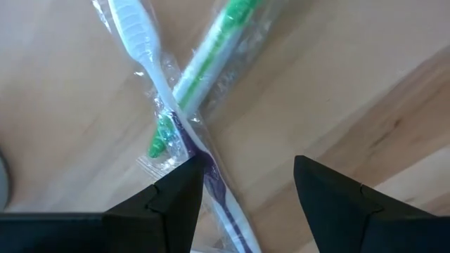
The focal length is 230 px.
What's the straight-line gap from fingertip to the white toothbrush at (x=137, y=35)?
a. 16 inches b. 5 inches c. 9 inches d. 3 inches
d. 3 inches
Is the purple-handled toothbrush at (x=219, y=193) positioned to the left or right of the gripper in this frame?
a. left b. right
a. left
I'm the arm. In my wrist camera, how far is the purple-handled toothbrush at (x=219, y=193) above or below where I'm pointing?
a. up 1 inch b. down 1 inch
b. down 1 inch
